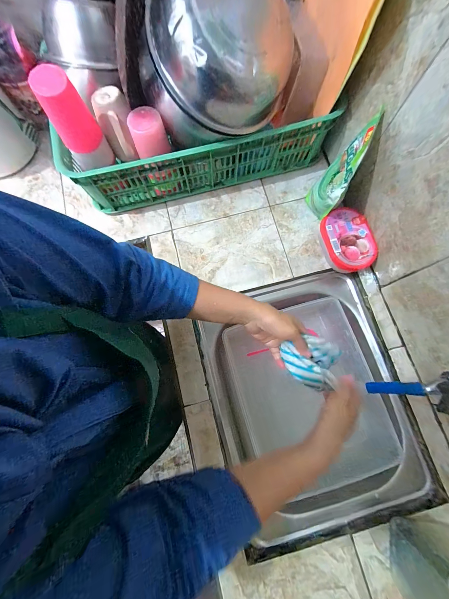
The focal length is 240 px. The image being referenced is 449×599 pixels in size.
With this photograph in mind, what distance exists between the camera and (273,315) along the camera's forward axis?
0.38 meters

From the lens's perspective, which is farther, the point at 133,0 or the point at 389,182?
the point at 389,182

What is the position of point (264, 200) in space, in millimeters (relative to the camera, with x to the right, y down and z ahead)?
(101, -247, 593)

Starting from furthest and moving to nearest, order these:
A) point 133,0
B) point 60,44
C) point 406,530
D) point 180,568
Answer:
point 60,44 > point 406,530 > point 133,0 > point 180,568

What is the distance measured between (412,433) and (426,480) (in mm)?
84

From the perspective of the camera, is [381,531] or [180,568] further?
[381,531]

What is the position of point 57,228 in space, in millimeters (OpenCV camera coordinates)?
(-178, -76, 252)

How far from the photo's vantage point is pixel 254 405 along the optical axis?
0.63 metres

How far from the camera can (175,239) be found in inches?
22.51

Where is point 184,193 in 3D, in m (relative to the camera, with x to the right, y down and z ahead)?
(-0.099, -0.263, 0.585)

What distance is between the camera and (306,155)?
0.57 metres

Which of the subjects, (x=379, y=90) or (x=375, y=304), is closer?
(x=379, y=90)

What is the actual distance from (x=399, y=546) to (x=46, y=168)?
3.616ft

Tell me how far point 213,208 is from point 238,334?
322 mm

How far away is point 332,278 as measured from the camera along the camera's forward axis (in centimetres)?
56.6

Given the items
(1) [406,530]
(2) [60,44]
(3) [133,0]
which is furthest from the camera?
(2) [60,44]

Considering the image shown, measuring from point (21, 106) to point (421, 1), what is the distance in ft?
2.65

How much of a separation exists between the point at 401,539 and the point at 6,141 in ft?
3.70

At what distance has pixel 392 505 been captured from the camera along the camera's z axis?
453 millimetres

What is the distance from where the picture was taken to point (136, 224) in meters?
0.58

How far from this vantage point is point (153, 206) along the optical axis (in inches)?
23.14

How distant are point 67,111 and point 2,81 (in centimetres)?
30.9

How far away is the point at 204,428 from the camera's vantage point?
472mm
